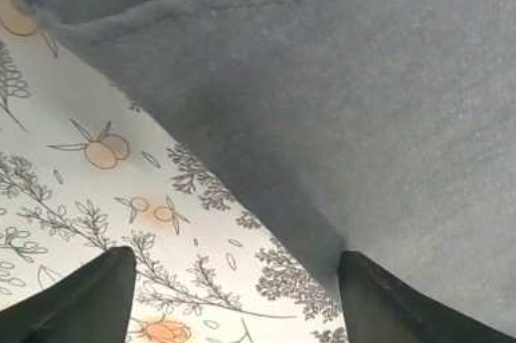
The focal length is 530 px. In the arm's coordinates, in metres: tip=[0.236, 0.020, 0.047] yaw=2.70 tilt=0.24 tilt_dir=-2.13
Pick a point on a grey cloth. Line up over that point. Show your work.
Grey cloth: at (415, 66)
Spot straight below the gripper: (233, 192)
Error right in the picture ≈ 0.049 m
Error up in the picture ≈ 0.049 m
Picture right, in the arm's axes = (cos(yaw), sin(yaw)) = (cos(2.70), sin(2.70)) = (-0.904, 0.427)
Picture up, in the arm's axes = (-sin(yaw), cos(yaw)) = (-0.427, -0.904)
Move = error right × picture right + error up × picture up = 0.049 × (-0.904, 0.427) + 0.049 × (-0.427, -0.904) = (-0.065, -0.023) m
Target = tip + move = (0.236, 0.020) + (-0.065, -0.023) = (0.171, -0.003) m
Distance to move = √((-0.065)² + (-0.023)²) = 0.069 m
Lined up before moving (within 0.02 m)? 0.069 ≥ 0.02, so no
